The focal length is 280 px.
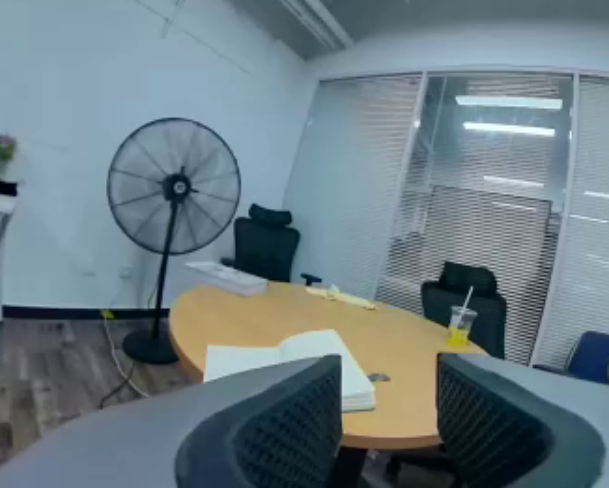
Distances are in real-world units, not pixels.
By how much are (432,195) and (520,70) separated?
1066mm

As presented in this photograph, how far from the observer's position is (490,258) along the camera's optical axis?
4.633 feet

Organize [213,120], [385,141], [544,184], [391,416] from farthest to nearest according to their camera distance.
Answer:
[213,120] → [385,141] → [544,184] → [391,416]

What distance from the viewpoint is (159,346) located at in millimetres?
1769

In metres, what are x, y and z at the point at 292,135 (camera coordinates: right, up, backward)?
(-0.140, 0.984, -2.516)

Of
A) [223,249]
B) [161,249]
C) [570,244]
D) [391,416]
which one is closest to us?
[391,416]

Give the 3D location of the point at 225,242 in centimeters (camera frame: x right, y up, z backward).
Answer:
(-66.0, 1.1, -241.3)

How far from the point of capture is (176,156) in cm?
162.2

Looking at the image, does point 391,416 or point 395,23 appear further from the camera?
point 395,23

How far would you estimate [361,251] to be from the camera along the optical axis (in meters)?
1.969

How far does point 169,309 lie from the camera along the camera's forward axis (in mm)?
2215

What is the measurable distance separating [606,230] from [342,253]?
1.716 m

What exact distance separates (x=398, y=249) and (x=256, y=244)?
103.2 cm

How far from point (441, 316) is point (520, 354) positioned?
1.966 ft

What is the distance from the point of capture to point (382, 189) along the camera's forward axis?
6.239ft

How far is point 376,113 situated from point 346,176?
558mm

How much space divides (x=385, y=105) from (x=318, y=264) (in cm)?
134.7

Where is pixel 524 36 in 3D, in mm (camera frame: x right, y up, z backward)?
(1419, 1446, -1228)

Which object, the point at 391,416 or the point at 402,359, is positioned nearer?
the point at 391,416

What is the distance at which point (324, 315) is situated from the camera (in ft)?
3.176

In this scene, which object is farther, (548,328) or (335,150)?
(335,150)

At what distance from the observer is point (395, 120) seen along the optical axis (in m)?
1.879

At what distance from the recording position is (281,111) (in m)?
2.557
